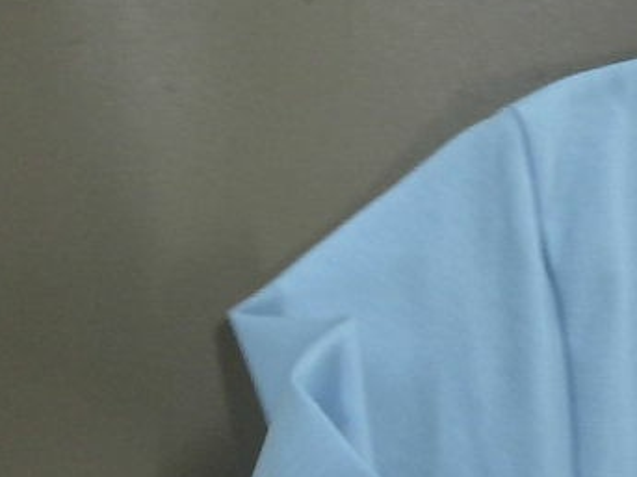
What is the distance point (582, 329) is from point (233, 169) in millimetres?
106

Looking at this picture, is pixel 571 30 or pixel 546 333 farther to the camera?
pixel 571 30

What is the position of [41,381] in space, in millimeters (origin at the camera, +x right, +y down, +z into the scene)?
(-64, 33, 206)

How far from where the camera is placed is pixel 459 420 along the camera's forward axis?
0.225 meters

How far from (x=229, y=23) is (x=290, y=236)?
60 mm

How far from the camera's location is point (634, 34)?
26.2cm

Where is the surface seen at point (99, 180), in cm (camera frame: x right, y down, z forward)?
(-5.4, -1.4, 21.6)

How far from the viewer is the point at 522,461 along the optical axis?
0.227 meters

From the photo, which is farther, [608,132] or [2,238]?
[608,132]

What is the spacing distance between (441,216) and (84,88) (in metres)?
0.099

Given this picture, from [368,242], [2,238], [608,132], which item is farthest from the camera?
[608,132]

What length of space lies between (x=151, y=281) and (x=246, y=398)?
0.122 ft

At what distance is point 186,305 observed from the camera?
217mm

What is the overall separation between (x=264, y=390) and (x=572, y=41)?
0.139m

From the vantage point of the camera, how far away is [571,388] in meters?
0.238

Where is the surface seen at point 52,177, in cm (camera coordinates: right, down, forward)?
(-6.4, -1.5, 21.4)

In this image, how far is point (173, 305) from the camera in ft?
0.709

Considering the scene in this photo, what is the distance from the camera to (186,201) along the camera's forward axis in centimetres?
22.1

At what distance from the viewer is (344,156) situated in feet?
0.764

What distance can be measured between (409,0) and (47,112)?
10.4 centimetres

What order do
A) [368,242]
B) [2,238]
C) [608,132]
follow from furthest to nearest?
[608,132] → [368,242] → [2,238]

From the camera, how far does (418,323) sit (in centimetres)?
22.8

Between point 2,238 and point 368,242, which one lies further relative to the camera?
point 368,242
